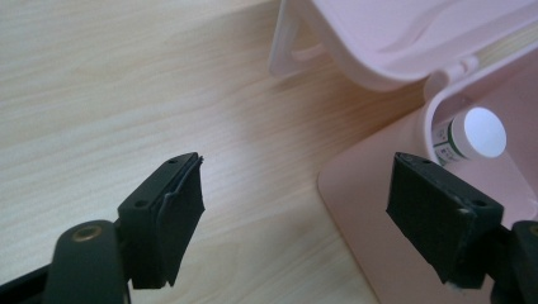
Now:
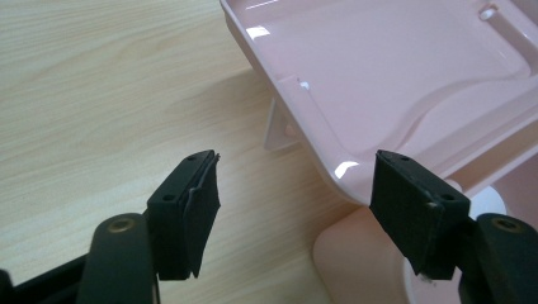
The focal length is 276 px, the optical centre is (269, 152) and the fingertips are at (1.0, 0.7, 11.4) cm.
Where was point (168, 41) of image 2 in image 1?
out of view
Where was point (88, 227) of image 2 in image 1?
[87, 153]
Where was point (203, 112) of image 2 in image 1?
[204, 45]
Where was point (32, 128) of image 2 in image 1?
[23, 53]
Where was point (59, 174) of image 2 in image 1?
[54, 100]
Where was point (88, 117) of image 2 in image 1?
[83, 44]
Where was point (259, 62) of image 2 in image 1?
out of view
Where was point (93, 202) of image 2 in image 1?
[92, 128]
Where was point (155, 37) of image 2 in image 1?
out of view
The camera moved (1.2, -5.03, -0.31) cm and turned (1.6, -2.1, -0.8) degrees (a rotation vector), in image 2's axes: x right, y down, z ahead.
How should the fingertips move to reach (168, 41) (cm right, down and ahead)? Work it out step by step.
Same point in image 1: out of view, so can't triangulate
Depth by eye ≈ 25.1 cm
Right of the camera ≈ -9.3 cm
Down from the camera ≈ -10.2 cm
Offset = (right, down, depth) − fingertips = (-9.3, -10.2, 25.1) − (1.0, 0.7, 11.4) = (-10.3, -10.9, 13.7) cm
Would the fingertips close on that exact spot? no
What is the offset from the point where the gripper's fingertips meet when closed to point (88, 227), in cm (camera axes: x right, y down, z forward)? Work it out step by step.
Same point in image 1: (87, 153)
Lens distortion: small
Corrected for the turn = (87, 153) rotated by (-1.6, 2.1, 0.8) degrees = (101, 158)
Shift in y = 158 − 227 = -69 px
Pixels from centre = 158 − 152 = 6 px
Depth = (focal length × move down − pixels from centre × move ahead) / shift = (276 × (-5.03) − 6 × (-0.31)) / (-69) = (-1388.28 − (-1.86)) / (-69) = -1386.42 / (-69) = 20.1 cm
Right of the camera = (x − centre x) × depth / focal length = (88 − 269) × 20.1 / 276 = -13.2 cm
Down from the camera = (y − centre y) × depth / focal length = (227 − 152) × 20.1 / 276 = 5.5 cm
Offset = (right, down, depth) − fingertips = (-13.2, 5.5, 20.1) − (1.0, 0.7, 11.4) = (-14.2, 4.8, 8.7) cm
Would the fingertips close on that exact spot? no
